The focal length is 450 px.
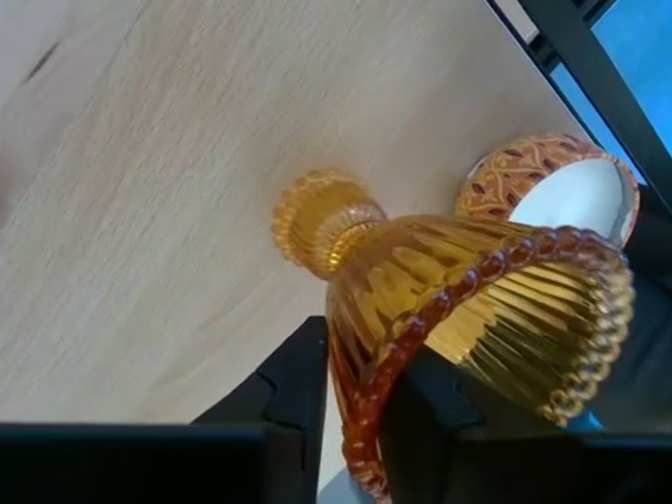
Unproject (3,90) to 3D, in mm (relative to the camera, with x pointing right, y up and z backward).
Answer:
(-188, 92, -241)

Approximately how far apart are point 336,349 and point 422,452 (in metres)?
0.03

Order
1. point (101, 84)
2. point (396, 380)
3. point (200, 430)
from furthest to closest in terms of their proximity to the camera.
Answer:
1. point (101, 84)
2. point (396, 380)
3. point (200, 430)

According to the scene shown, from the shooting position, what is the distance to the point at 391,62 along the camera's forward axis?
0.16 meters

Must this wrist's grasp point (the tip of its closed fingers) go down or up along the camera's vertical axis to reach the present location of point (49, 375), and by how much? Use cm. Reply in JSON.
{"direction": "down", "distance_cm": 2.8}

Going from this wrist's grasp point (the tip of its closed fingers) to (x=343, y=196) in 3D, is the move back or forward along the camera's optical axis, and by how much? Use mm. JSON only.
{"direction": "forward", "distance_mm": 37}

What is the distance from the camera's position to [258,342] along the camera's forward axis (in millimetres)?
192

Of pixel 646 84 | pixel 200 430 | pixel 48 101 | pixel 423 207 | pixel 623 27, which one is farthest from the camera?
pixel 646 84

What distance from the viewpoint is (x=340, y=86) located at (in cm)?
15.4

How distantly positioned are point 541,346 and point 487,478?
71 mm

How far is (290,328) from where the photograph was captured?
19.4 cm

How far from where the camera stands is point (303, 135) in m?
0.16

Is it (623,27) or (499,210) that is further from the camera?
(623,27)

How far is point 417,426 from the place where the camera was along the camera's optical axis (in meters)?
0.07

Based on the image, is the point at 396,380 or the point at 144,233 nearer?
the point at 396,380

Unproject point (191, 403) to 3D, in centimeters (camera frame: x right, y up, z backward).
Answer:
(-6.4, -6.7, -19.6)

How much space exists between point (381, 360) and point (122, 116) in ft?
0.37

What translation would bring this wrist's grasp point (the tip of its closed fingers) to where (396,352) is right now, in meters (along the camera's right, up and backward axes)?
(0.008, 0.004, 0.034)

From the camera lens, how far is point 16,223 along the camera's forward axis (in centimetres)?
14.0

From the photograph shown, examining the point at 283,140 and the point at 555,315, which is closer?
the point at 555,315

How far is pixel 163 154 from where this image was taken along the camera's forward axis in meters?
0.15

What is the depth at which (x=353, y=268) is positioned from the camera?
0.351 ft

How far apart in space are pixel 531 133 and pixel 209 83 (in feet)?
0.41

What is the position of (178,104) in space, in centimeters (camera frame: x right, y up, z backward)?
(-5.0, 4.7, -14.0)

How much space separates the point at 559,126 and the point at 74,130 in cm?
17.9

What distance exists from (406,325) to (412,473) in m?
0.02

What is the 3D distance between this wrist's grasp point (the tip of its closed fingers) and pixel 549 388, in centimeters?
5.0
